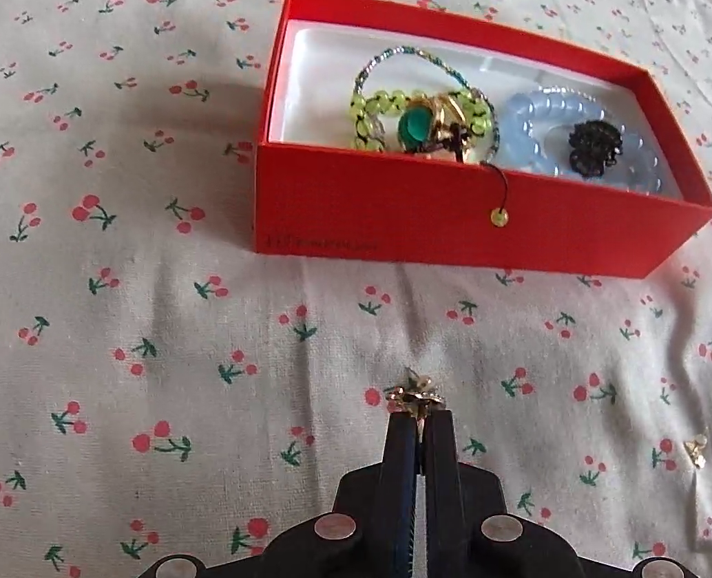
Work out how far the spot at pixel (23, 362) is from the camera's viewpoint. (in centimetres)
The spot at pixel (23, 362) has a depth from the camera of 14.4cm.
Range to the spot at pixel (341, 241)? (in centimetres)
Seen from the camera, the spot at pixel (341, 241) lies at a depth of 17.9cm.
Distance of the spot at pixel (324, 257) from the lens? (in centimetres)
Along the camera's viewing axis, the spot at pixel (324, 257) is 18.9cm out.
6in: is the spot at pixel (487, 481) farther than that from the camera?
no
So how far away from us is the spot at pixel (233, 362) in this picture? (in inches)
Measured from the camera, the spot at pixel (233, 362) is 6.4in away.
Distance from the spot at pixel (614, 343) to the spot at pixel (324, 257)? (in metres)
As the crow flies, the spot at pixel (324, 257) to the spot at pixel (614, 343) is 0.122m.
